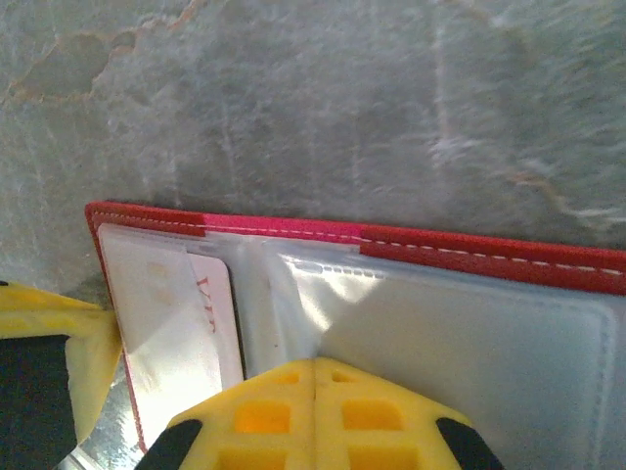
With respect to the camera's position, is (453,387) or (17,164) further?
(17,164)

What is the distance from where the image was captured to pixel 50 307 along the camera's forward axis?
12.7 centimetres

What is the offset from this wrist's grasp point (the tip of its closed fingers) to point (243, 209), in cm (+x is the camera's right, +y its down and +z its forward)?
(-1.9, -4.1, 0.2)

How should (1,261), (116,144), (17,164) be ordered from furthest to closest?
(1,261) > (17,164) > (116,144)

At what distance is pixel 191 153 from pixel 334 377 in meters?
0.07

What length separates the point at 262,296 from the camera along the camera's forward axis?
0.10 metres

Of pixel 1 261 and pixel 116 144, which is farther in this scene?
pixel 1 261

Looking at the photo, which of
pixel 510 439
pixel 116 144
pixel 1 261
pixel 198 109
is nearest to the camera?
pixel 510 439

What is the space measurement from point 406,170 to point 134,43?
0.08 metres

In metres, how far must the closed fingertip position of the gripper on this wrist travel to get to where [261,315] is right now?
0.02

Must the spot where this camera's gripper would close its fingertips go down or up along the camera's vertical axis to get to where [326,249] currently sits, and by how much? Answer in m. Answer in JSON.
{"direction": "up", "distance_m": 0.031}

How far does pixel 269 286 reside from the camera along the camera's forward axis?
9.3cm

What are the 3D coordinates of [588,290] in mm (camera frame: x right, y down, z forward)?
(43, 9, 60)

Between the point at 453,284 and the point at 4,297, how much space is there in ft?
0.45

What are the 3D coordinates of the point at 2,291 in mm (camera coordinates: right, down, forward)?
(-105, 20, 126)

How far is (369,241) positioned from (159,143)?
0.07 meters

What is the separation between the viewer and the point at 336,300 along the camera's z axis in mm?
84

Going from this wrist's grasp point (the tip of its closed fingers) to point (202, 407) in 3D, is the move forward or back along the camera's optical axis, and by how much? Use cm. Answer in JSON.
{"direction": "back", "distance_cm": 2.6}

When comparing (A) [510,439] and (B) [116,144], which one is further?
(B) [116,144]

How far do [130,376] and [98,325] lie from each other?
0.03 metres

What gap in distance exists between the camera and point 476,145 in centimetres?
6.4

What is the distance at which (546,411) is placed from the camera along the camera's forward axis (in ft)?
0.22

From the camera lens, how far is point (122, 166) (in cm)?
11.6

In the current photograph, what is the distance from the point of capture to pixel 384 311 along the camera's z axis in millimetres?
79

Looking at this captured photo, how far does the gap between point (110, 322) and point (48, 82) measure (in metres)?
0.08

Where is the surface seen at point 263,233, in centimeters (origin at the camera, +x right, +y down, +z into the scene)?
(-1.3, 0.0, 9.1)

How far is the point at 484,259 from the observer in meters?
0.07
